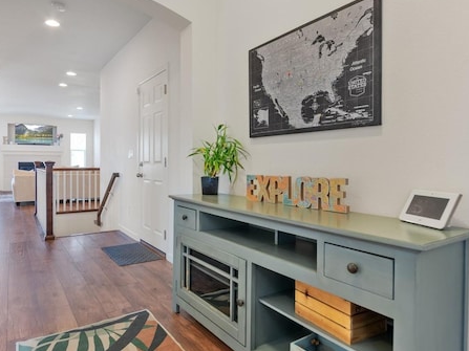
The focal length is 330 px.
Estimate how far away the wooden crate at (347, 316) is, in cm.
134.3
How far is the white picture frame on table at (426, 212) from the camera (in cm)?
129.1
